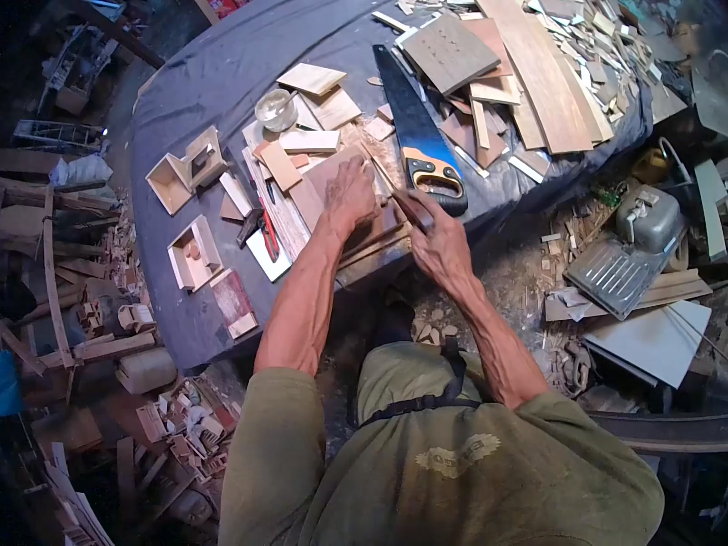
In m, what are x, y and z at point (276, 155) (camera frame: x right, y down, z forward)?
(-0.182, -0.241, 0.518)

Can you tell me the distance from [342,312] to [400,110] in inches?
40.52

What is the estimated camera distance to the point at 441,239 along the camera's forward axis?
0.335 metres

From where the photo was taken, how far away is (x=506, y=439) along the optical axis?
0.208 m

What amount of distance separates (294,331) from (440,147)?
0.461m

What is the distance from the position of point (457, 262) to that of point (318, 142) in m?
0.374

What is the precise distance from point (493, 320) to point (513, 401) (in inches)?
4.66

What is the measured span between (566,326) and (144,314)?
274.5 cm

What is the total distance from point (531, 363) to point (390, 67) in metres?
0.696

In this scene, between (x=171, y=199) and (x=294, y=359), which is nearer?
(x=294, y=359)

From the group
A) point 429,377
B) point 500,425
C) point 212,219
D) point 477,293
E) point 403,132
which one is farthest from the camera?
point 212,219

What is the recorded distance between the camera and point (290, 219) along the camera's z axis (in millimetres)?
535

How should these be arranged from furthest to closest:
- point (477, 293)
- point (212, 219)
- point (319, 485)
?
point (212, 219)
point (477, 293)
point (319, 485)

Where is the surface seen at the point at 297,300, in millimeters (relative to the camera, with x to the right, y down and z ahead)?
(-74, 30, 302)

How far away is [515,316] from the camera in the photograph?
3.990 ft

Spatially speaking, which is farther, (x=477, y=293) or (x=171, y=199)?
(x=171, y=199)

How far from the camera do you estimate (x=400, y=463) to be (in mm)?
207

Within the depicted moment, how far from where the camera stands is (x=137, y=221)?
0.710 m

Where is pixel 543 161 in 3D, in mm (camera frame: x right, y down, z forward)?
(393, -247, 489)

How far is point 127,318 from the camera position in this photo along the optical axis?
1.403m

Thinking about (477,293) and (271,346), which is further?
(477,293)

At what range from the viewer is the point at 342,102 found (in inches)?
20.68

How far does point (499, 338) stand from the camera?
0.317 meters
